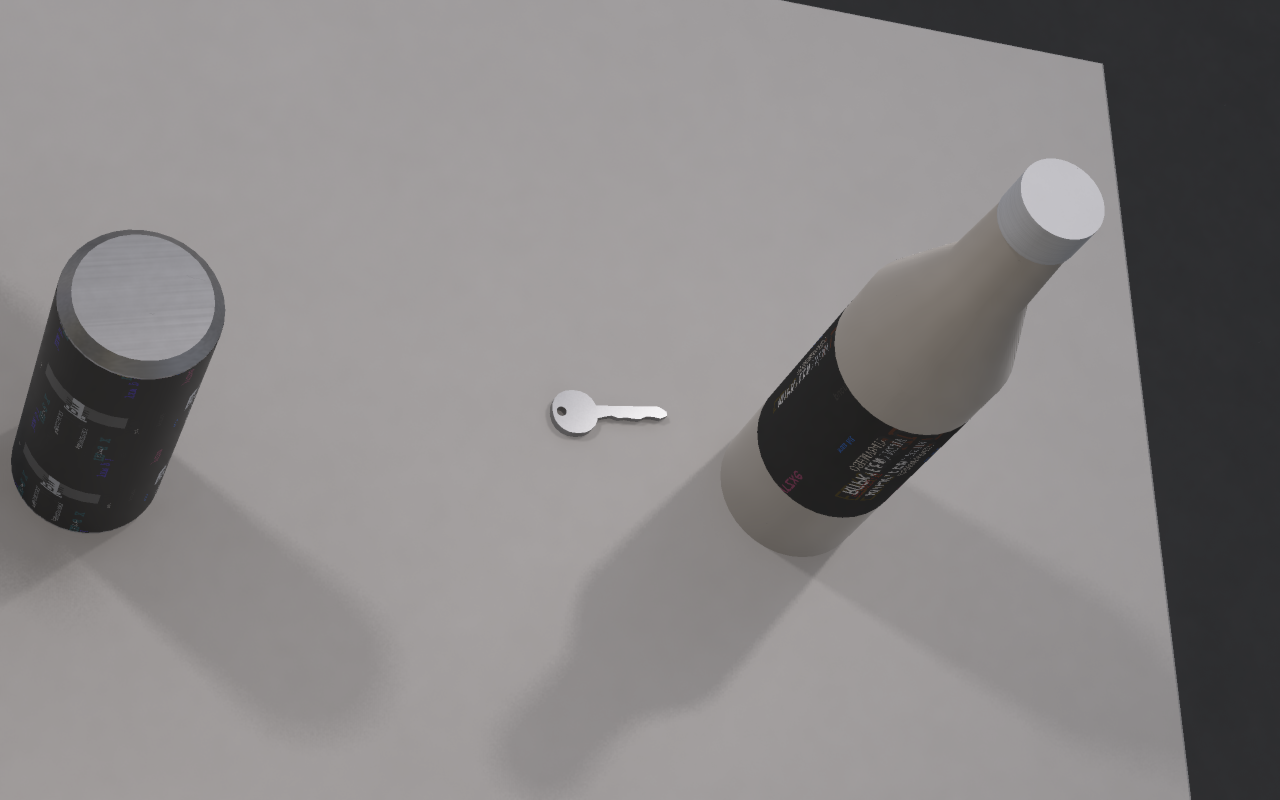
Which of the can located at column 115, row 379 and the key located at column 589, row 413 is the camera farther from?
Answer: key
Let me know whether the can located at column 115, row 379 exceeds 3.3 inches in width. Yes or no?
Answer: No
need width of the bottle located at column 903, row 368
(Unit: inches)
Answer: 2.3
